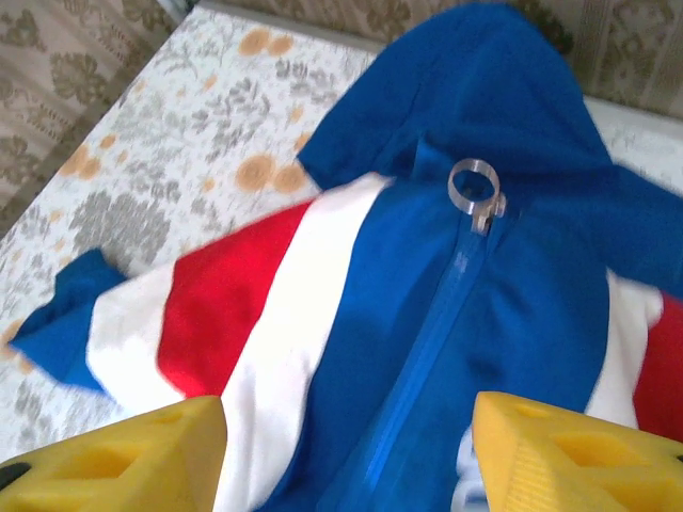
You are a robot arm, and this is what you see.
finger-to-jacket located at x=511, y=309 gap ... 10 centimeters
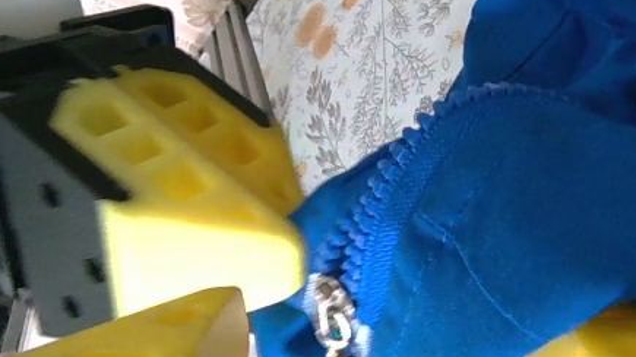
finger-to-zipper slider located at x=332, y=319 gap ... 2 centimeters
